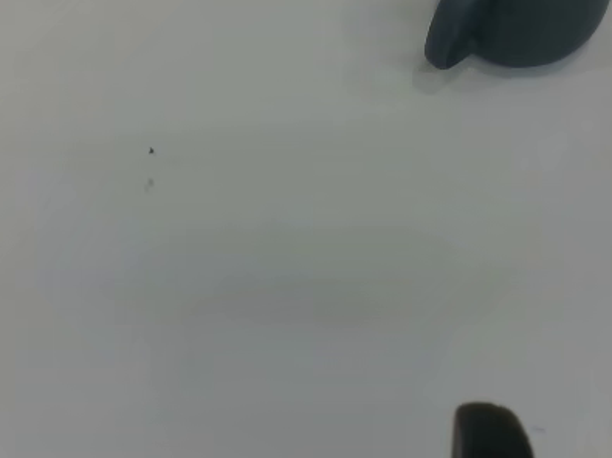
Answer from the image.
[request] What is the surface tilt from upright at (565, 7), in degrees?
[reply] 0
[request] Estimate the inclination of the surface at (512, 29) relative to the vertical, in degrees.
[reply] 2
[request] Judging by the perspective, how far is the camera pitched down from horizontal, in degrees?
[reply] 62
